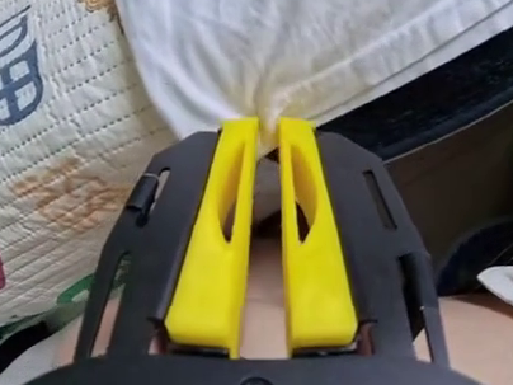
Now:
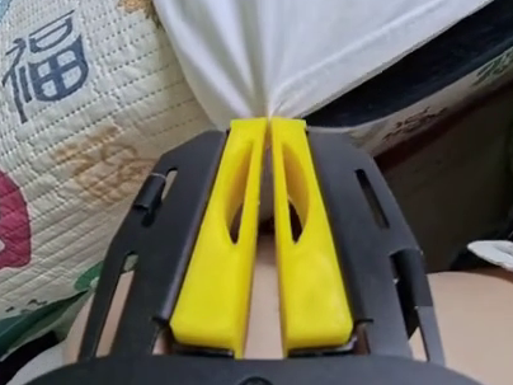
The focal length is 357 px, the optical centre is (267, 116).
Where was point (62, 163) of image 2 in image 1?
[24, 195]
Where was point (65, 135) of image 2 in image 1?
[23, 166]
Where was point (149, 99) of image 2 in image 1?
[114, 127]
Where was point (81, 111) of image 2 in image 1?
[38, 139]
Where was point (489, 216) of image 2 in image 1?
[492, 208]
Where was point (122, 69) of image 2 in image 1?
[81, 88]
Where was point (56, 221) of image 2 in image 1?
[26, 250]
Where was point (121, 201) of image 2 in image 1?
[94, 228]
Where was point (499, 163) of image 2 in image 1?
[510, 151]
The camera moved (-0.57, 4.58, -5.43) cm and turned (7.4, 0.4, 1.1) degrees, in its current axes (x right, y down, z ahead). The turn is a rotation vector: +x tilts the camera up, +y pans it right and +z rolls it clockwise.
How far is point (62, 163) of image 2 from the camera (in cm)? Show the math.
Same point in image 1: (24, 195)
Lens distortion: too large to triangulate
Depth by eye ≈ 24.9 cm
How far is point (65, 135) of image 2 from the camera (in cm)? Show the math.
Same point in image 1: (23, 166)
Lens distortion: too large to triangulate
Depth by eye ≈ 24.7 cm
